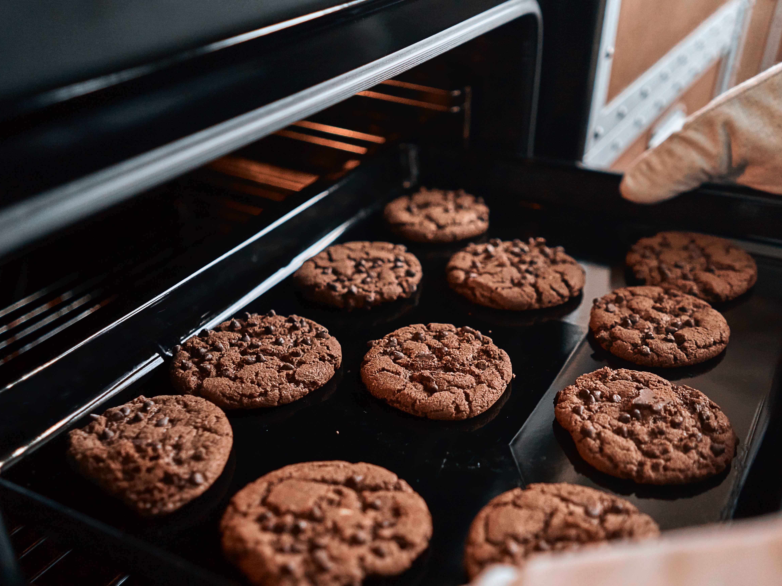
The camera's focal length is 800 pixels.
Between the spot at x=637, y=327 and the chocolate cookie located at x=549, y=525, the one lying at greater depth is the spot at x=637, y=327.
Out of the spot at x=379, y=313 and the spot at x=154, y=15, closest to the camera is the spot at x=154, y=15.
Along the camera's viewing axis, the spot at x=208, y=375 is 46 centimetres out.
